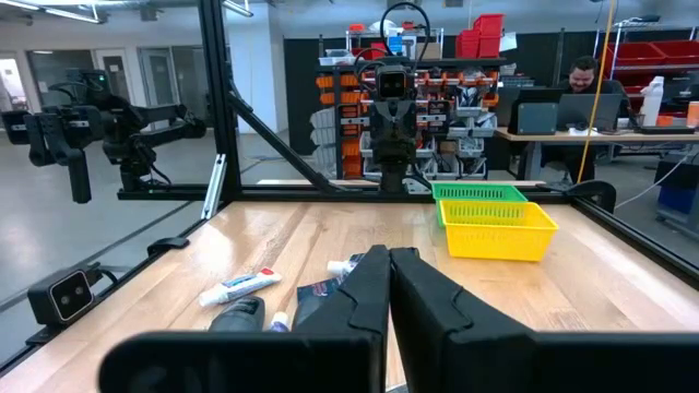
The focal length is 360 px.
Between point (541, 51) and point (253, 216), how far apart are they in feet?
10.578

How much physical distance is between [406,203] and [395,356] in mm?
436

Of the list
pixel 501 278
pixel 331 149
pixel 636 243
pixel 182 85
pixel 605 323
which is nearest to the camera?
pixel 605 323

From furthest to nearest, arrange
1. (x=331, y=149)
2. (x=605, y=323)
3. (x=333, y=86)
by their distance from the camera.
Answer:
(x=331, y=149) → (x=333, y=86) → (x=605, y=323)

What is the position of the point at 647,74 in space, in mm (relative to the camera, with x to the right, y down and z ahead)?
(2174, -918, 2591)

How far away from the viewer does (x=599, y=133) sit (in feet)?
6.008

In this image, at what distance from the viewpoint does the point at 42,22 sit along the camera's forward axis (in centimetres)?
349.8

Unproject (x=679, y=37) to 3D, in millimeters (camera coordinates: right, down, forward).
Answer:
(2602, -1284, 2803)

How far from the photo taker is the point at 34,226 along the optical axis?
2494 mm

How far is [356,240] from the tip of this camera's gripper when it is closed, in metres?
0.481

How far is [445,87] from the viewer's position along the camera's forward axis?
1.829 meters

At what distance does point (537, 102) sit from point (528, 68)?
1564mm

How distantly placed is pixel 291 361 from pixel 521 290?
46.9cm

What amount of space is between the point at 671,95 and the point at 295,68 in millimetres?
2566

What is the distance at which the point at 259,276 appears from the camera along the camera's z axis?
1.527 ft

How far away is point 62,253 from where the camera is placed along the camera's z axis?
210.5 cm

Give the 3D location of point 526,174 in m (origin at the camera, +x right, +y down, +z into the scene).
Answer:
(1.074, -0.156, 2.167)

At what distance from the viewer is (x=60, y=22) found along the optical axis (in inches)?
139.31

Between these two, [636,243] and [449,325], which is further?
[636,243]

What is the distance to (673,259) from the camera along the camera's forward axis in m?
0.474

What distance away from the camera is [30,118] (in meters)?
0.617

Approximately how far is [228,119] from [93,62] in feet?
13.212

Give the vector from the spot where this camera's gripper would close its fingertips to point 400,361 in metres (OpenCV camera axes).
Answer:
(0.036, 0.135, 0.227)

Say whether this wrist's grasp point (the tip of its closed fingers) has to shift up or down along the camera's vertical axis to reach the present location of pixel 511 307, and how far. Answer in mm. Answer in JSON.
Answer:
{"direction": "down", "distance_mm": 106}

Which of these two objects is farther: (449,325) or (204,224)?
(204,224)

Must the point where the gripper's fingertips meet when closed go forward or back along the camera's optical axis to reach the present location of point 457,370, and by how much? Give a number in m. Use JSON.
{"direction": "back", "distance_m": 0.055}
